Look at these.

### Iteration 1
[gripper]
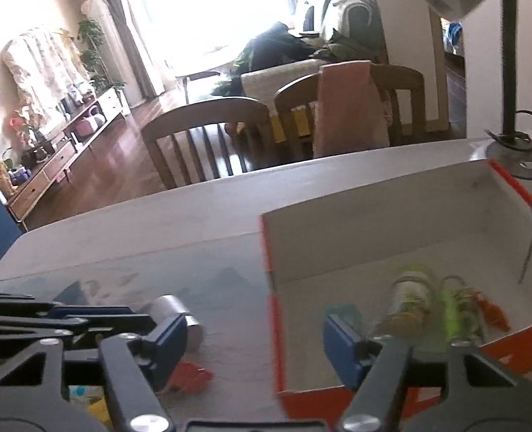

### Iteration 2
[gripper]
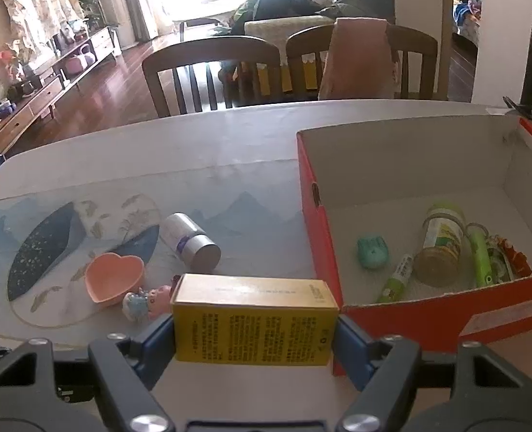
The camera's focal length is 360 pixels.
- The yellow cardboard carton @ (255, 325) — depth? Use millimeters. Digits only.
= 116
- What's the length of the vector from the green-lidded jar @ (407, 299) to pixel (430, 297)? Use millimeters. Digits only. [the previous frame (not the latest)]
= 25
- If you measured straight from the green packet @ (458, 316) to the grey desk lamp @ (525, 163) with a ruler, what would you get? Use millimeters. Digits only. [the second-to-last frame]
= 309
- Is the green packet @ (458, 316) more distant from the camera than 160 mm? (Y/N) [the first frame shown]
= Y.
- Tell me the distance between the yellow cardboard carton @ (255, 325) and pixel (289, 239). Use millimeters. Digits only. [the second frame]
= 281
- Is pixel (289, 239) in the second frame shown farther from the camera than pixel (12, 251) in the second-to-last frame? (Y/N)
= N.
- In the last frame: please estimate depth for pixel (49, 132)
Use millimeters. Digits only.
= 2743
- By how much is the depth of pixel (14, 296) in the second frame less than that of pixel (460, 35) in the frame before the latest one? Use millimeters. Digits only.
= 2395
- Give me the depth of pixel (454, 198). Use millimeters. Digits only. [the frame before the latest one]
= 379
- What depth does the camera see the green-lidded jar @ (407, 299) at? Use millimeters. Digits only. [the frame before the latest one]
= 316
